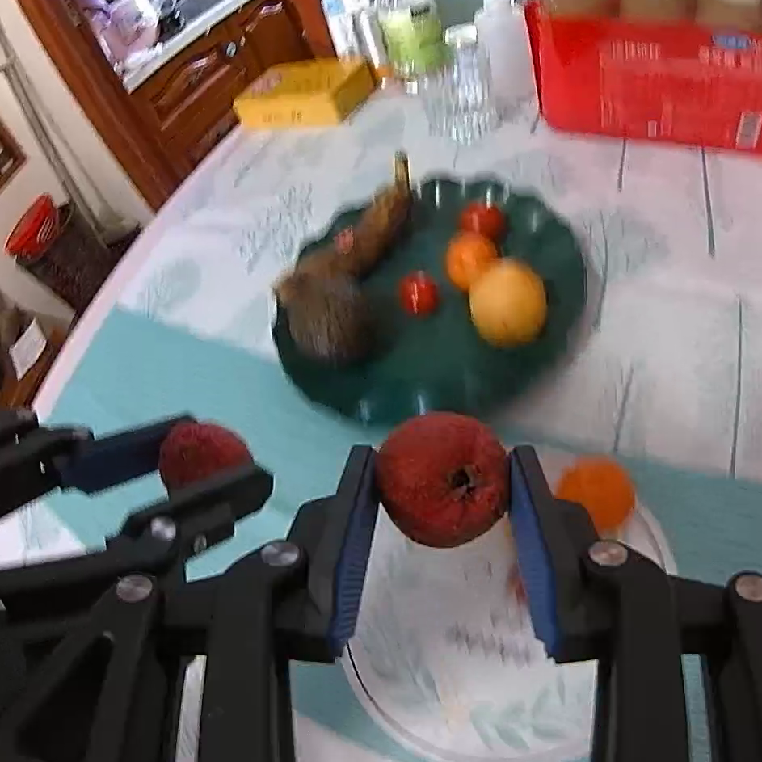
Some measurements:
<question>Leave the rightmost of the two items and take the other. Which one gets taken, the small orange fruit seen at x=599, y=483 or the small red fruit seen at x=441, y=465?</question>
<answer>The small red fruit.</answer>
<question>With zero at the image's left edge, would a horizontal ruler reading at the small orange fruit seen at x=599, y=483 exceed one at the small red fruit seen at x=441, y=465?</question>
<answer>Yes.</answer>
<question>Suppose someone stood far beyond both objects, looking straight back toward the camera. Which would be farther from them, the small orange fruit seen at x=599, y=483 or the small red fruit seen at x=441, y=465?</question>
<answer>The small red fruit.</answer>
